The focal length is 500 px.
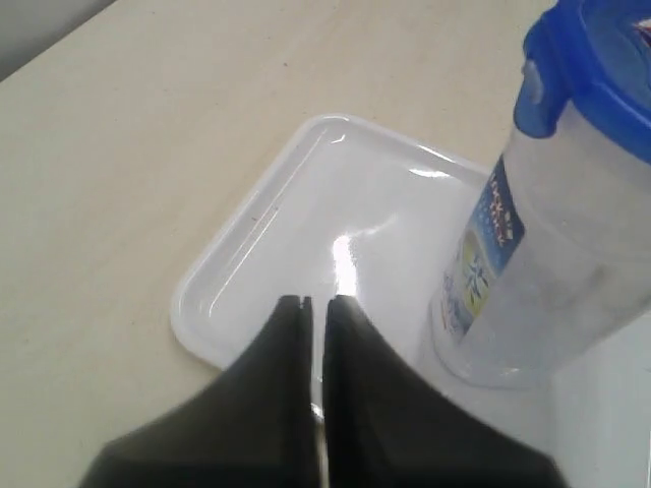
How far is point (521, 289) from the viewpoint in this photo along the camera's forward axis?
0.19m

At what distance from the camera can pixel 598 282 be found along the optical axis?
0.545ft

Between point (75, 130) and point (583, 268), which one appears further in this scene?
point (75, 130)

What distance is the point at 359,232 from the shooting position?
304 mm

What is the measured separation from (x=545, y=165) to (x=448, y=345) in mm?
125

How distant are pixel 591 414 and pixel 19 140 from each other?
368 mm

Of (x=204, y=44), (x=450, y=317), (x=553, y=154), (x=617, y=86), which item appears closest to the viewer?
(x=617, y=86)

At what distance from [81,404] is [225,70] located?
0.830 feet

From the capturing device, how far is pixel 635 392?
0.845 ft

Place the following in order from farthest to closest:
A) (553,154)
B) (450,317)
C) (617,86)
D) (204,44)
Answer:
(204,44)
(450,317)
(553,154)
(617,86)

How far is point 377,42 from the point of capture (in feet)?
1.38

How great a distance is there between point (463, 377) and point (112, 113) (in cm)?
28.1

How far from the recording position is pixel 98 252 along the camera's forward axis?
282 millimetres

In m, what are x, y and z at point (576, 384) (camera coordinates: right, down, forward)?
(0.129, 0.083, 0.258)

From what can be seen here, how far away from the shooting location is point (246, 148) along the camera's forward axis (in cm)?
33.7

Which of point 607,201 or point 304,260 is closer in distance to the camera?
point 607,201

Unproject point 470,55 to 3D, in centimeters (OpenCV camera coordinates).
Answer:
(12.2, -13.8, 42.0)

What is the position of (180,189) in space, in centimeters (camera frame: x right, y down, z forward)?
(-8.9, -2.0, 31.3)

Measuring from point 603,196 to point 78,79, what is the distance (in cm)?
35.2

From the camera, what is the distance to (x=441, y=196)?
32.6 centimetres

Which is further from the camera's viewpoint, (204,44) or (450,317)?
(204,44)

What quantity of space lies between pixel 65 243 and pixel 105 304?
0.05m

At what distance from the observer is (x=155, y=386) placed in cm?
24.0
